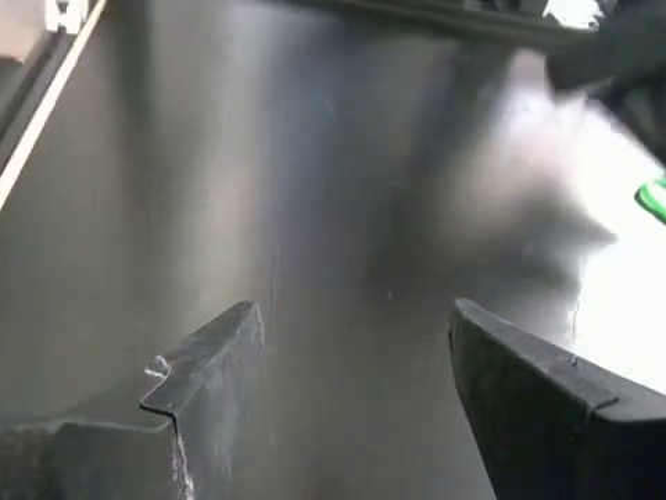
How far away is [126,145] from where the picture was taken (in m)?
0.25

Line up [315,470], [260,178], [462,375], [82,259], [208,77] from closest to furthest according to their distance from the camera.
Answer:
[462,375] < [315,470] < [82,259] < [260,178] < [208,77]

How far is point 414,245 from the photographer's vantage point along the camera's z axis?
24.9cm

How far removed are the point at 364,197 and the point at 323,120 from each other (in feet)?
0.26

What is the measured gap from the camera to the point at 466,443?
0.18 m

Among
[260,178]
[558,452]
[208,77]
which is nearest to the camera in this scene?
[558,452]

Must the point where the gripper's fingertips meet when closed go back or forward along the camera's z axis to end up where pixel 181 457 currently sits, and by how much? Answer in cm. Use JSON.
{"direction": "back", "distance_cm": 5.2}

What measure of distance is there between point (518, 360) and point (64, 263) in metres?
0.19

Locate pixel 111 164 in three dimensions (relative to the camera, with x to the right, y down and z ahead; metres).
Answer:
(-0.121, -0.047, 0.241)

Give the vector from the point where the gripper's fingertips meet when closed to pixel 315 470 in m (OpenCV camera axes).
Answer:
(-0.014, 0.062, 0.054)

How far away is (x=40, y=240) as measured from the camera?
0.20m

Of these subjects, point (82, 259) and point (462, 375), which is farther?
point (82, 259)

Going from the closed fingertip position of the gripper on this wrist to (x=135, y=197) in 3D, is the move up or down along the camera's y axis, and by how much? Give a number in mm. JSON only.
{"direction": "up", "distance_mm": 46}

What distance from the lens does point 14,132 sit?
241 millimetres

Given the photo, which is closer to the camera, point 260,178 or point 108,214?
point 108,214

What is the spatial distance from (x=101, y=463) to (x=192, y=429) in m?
0.02

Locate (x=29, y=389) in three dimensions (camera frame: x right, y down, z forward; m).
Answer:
(-0.110, 0.050, 0.158)

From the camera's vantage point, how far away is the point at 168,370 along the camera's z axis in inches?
2.70

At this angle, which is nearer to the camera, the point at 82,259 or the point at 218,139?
the point at 82,259

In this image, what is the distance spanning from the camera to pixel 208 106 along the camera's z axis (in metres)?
0.29

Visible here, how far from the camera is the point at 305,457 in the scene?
0.17 metres

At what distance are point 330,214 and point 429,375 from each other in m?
0.10

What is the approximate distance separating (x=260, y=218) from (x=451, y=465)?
0.15m

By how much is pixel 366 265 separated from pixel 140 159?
13.9 centimetres

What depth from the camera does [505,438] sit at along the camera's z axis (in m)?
0.08

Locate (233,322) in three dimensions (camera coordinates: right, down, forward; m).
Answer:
(-0.020, 0.015, 0.090)

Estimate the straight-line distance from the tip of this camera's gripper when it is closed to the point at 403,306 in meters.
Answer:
0.11
